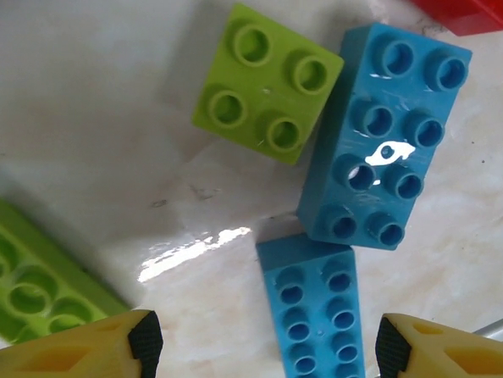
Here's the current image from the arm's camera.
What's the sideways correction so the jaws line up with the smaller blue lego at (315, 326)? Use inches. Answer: right 0.7in
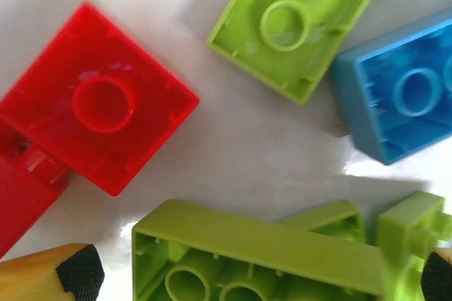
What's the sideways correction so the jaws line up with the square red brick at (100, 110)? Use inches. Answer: left 1.5in
